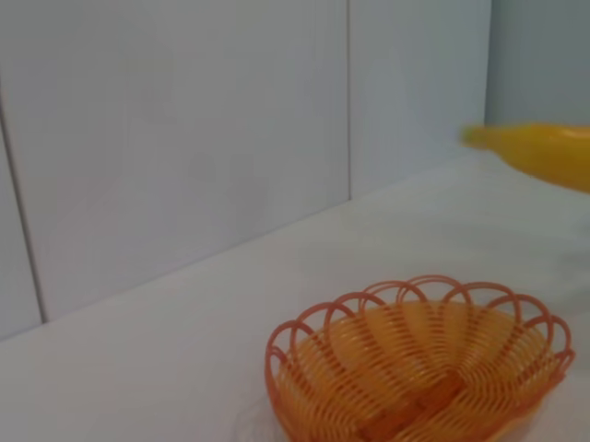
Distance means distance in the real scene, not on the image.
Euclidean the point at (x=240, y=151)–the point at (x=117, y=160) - 131 mm
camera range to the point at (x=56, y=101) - 402 mm
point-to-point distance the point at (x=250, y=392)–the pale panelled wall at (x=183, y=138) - 240 mm
